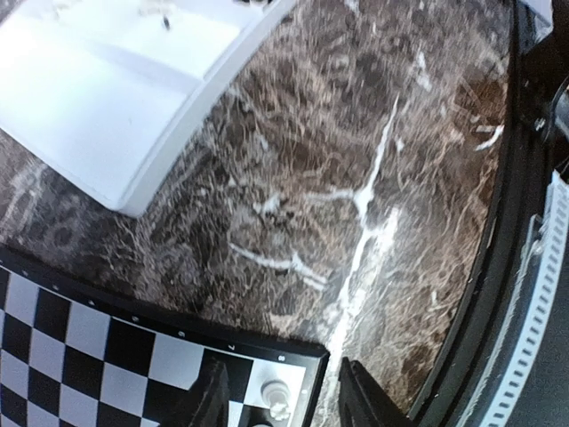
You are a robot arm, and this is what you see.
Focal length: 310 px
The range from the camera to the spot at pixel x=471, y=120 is 23.9 cm.
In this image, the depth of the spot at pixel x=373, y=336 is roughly 19.7 cm.
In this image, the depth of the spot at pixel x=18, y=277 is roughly 16.5 cm.
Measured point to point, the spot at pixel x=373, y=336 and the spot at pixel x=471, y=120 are 21.4 cm apart.
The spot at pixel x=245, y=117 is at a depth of 21.8 cm.
